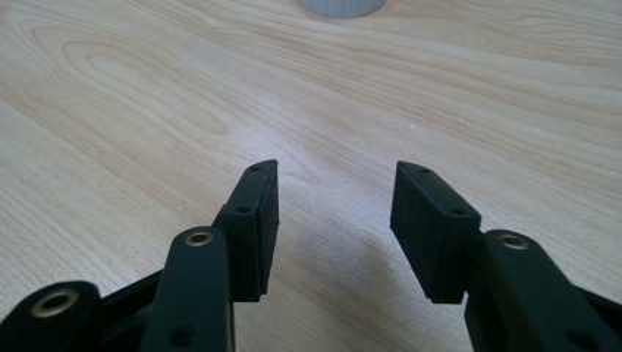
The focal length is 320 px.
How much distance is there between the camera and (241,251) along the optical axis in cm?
7.4

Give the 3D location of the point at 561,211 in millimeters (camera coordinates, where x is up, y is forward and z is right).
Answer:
(-14, 123, 98)

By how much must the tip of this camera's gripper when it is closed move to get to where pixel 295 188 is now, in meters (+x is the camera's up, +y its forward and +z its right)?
(0.001, 0.020, -0.015)

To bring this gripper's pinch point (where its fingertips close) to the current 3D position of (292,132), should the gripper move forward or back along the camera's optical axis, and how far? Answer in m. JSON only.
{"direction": "forward", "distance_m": 0.035}

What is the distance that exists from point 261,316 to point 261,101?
9.8 cm

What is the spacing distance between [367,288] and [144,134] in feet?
0.397

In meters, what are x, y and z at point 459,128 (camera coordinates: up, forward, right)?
(0.022, 0.145, 0.068)

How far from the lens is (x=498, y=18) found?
0.605 feet

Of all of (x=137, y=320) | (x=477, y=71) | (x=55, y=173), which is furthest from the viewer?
(x=477, y=71)

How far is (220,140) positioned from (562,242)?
14.4cm

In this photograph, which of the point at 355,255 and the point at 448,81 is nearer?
the point at 355,255

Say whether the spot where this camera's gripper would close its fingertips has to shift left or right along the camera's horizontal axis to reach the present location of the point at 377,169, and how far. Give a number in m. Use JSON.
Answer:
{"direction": "right", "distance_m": 0.020}

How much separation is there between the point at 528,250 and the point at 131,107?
0.172 meters

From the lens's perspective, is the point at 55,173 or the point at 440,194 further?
the point at 55,173

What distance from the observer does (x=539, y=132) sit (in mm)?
142

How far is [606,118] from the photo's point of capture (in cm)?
14.5

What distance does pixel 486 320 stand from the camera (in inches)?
2.47

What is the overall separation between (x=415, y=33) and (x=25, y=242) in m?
0.210

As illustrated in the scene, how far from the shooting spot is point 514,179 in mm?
131

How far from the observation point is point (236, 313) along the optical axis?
0.109m

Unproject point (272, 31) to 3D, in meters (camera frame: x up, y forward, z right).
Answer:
(0.084, 0.185, -0.022)

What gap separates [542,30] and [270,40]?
0.501 feet

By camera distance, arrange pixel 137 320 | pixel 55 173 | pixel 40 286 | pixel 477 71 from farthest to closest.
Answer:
1. pixel 477 71
2. pixel 55 173
3. pixel 40 286
4. pixel 137 320

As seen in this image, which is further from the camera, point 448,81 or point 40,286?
point 448,81

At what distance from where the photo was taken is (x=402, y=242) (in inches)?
4.09

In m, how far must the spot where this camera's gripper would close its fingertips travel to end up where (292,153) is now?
0.038

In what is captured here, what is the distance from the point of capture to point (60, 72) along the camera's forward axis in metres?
0.174
